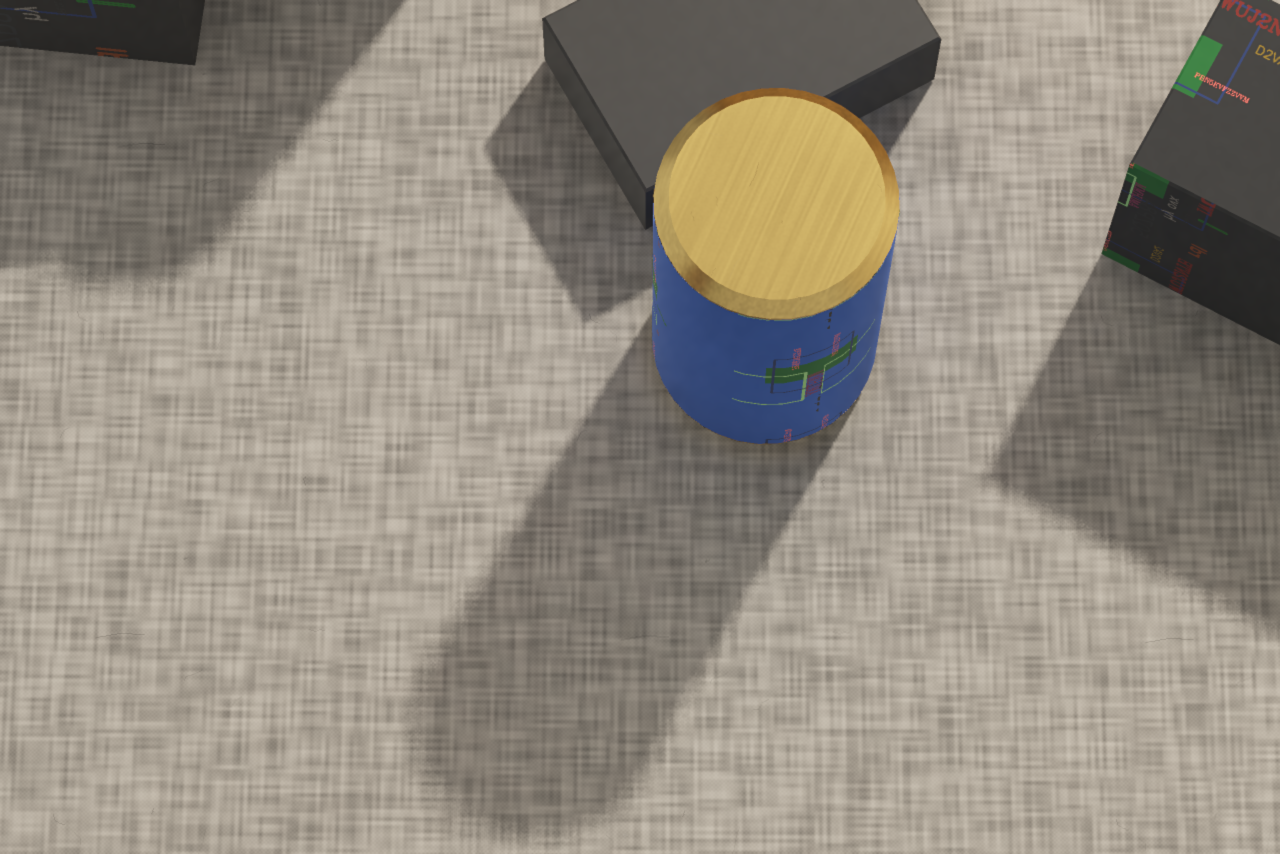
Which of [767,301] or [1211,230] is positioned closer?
[767,301]

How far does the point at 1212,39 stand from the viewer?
3.855 feet

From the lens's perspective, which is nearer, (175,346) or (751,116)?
(751,116)

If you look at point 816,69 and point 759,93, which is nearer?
point 759,93

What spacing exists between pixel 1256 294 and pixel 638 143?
7.24 inches

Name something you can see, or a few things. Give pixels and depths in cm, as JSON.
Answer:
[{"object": "box", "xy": [720, 54], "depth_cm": 122.0}]

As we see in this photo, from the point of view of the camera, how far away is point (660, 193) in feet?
3.656

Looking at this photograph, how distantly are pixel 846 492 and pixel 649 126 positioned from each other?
0.397ft

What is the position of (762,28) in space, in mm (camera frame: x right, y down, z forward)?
(36, -117, 1222)

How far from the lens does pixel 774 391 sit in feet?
3.825

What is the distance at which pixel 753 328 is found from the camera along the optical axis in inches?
43.90

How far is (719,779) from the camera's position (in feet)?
3.901

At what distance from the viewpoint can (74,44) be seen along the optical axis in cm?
124.7

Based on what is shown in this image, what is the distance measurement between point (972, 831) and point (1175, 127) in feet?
0.680

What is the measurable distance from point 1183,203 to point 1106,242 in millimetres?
59

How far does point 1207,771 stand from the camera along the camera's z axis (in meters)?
1.190

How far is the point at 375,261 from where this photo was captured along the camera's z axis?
123.6 cm

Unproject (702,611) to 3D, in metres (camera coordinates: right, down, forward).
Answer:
(0.018, 0.053, 1.204)
